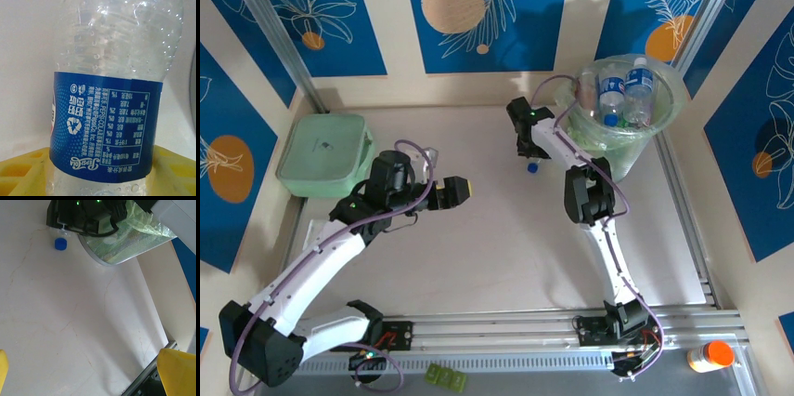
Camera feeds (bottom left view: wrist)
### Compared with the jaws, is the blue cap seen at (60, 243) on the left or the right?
left

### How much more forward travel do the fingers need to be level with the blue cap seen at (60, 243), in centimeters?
approx. 35.6 cm

